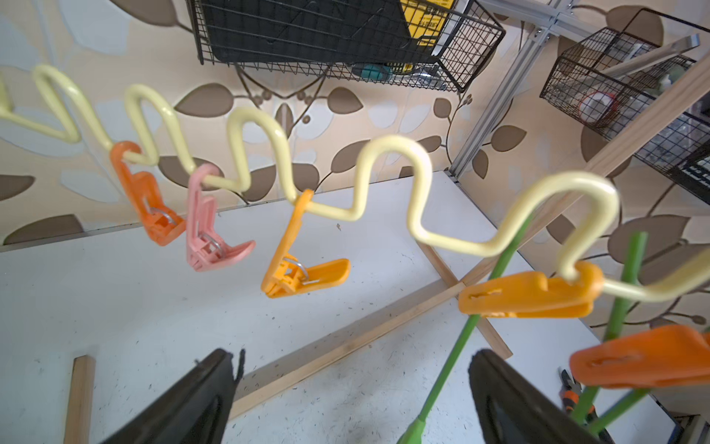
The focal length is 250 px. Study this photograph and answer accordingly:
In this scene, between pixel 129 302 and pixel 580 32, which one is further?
pixel 580 32

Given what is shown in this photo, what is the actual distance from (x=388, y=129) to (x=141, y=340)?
59.6 cm

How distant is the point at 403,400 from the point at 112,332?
439 mm

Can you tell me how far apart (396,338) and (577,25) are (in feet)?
2.379

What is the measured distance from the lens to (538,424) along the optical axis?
0.062m

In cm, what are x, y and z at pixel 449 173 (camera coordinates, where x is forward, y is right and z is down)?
(85.0, 32.5, -15.5)

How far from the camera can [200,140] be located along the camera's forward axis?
426mm

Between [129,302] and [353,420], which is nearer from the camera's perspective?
[353,420]

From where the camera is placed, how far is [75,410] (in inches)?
11.45

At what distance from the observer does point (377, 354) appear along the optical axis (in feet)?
1.373

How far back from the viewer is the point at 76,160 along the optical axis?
374 mm

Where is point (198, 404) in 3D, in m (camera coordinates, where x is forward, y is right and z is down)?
(0.074, -0.047, 0.051)

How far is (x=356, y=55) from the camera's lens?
270 mm

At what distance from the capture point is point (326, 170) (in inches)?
23.93

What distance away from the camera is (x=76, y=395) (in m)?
0.298

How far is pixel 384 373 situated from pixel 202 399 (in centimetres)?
38.3

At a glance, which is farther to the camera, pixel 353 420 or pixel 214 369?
pixel 353 420
